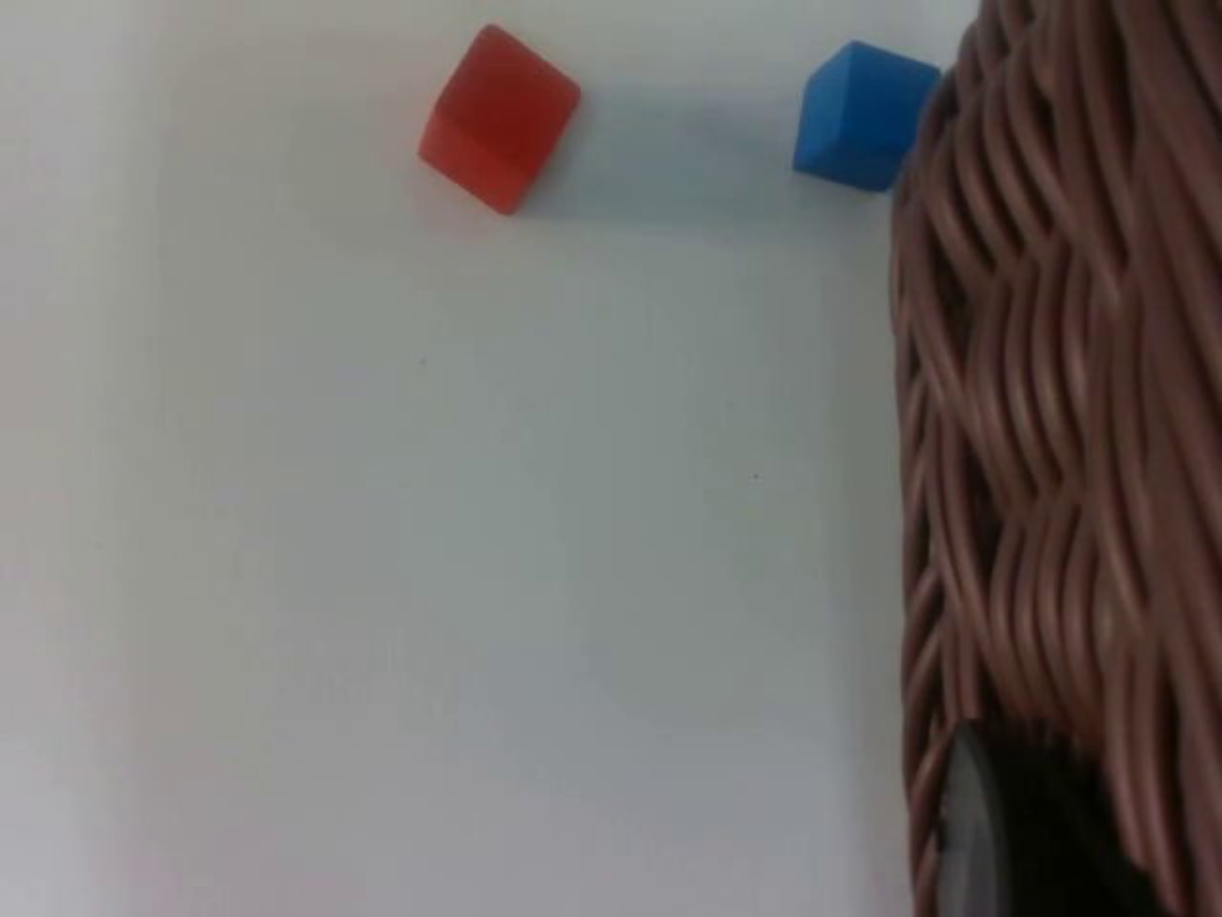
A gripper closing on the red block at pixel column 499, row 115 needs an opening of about 30 millimeters.
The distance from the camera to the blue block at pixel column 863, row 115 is 325 millimeters.
